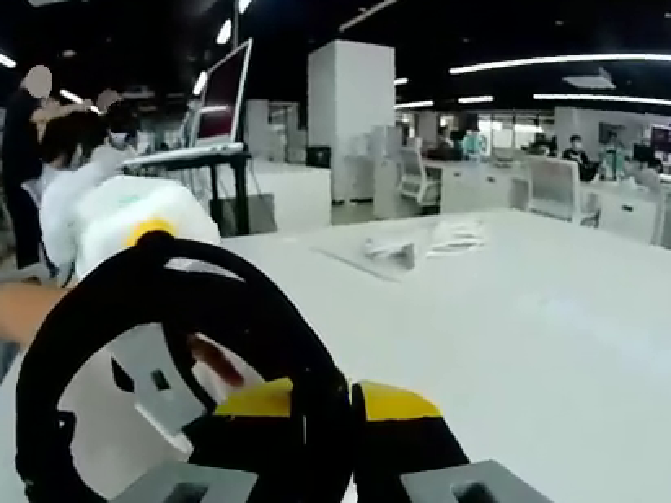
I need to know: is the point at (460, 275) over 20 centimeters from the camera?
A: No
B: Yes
B: Yes
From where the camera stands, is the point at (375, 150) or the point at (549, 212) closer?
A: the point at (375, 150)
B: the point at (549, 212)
B: the point at (549, 212)
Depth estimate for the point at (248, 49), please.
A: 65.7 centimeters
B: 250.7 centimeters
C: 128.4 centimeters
A: 65.7 centimeters
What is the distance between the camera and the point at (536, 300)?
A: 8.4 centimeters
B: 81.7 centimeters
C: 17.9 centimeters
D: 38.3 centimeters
D: 38.3 centimeters
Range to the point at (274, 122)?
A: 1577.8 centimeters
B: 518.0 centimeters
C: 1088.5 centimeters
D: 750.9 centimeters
B: 518.0 centimeters
